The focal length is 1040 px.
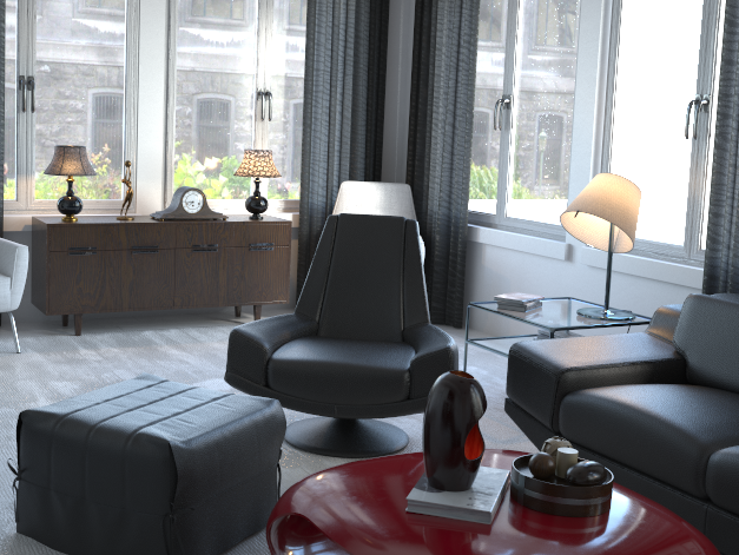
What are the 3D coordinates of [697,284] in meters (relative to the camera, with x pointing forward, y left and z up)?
(4.69, -1.44, -0.03)

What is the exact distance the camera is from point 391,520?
2425 millimetres

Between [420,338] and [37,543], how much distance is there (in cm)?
163

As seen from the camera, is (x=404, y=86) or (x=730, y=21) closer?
(x=730, y=21)

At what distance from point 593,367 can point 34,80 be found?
3542 millimetres

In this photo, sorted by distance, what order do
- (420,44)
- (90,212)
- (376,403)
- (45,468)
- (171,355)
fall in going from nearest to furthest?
(45,468) → (376,403) → (171,355) → (90,212) → (420,44)

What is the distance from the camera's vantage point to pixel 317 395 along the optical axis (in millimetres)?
3667

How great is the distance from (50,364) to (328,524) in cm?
277

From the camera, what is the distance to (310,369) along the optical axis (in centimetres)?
366

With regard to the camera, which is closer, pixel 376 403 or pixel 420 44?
pixel 376 403

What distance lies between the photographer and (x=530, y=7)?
574 centimetres

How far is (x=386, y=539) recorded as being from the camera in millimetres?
2340

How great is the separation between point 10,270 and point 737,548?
3.50m

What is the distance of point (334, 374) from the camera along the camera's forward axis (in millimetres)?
3645

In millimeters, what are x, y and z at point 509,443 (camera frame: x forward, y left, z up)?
(4030, -529, -628)

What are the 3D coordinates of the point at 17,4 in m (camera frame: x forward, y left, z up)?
(5.50, 1.91, 1.48)

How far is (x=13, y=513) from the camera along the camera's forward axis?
121 inches

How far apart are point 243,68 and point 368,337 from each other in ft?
8.70

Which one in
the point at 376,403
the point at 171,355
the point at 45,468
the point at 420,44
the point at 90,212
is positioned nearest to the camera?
the point at 45,468

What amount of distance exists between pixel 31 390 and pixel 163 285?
136 cm

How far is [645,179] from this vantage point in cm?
506

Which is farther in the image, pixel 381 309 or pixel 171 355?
pixel 171 355

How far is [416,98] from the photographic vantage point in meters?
6.46
